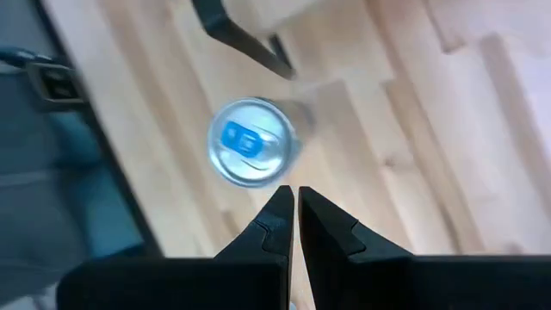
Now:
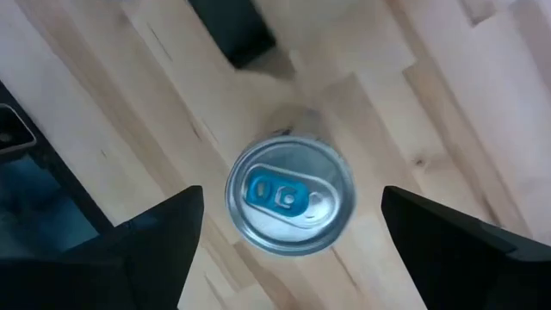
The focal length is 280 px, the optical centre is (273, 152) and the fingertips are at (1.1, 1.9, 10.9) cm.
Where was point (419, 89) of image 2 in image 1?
[395, 101]
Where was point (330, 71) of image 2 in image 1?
[322, 74]
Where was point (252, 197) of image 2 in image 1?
[225, 140]
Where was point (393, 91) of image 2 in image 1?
[373, 99]
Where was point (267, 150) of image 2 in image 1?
[240, 107]
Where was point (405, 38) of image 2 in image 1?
[388, 56]
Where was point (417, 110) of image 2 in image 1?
[392, 118]
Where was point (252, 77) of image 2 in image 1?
[261, 71]
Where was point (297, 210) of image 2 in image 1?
[253, 153]
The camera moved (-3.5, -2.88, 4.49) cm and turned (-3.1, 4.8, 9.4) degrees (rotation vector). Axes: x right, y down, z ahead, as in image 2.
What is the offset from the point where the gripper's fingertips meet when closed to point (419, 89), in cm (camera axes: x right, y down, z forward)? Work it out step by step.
In image 1: (395, 101)
Lens distortion: small
With the camera's turn undone = (395, 101) rotated by (3.1, -4.8, -9.4) degrees = (359, 70)
Parallax in x = 359 - 419 = -60 px
Pixels from centre = 359 - 273 = 86 px
Depth = (focal length * move right - pixels from centre * move ahead) / parallax = (280 * (-3.5) - 86 * 4.49) / (-60) = (-980 - 386.14) / (-60) = -1366.14 / (-60) = 22.8 cm
Right of the camera ~ 12.1 cm
Down from the camera ~ -5.1 cm
Offset = (right, down, depth) - fingertips = (12.1, -5.1, 22.8) - (1.1, 1.9, 10.9) = (11.0, -7.0, 11.9) cm
Between the fingers? no
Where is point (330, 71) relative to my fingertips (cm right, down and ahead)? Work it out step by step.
In image 1: (322, 74)
Lens distortion: small
With the camera's turn undone = (322, 74) rotated by (3.1, -4.8, -9.4) degrees = (284, 53)
Parallax in x = 284 - 330 = -46 px
Pixels from centre = 284 - 273 = 11 px
Depth = (focal length * move right - pixels from centre * move ahead) / parallax = (280 * (-3.5) - 11 * 4.49) / (-46) = (-980 - 49.39) / (-46) = -1029.39 / (-46) = 22.4 cm
Right of the camera = (x - centre x) * depth / focal length = (330 - 273) * 22.4 / 280 = 4.6 cm
Down from the camera = (y - centre y) * depth / focal length = (71 - 152) * 22.4 / 280 = -6.5 cm
Offset = (right, down, depth) - fingertips = (4.6, -6.5, 22.4) - (1.1, 1.9, 10.9) = (3.5, -8.4, 11.5) cm
Between the fingers? no
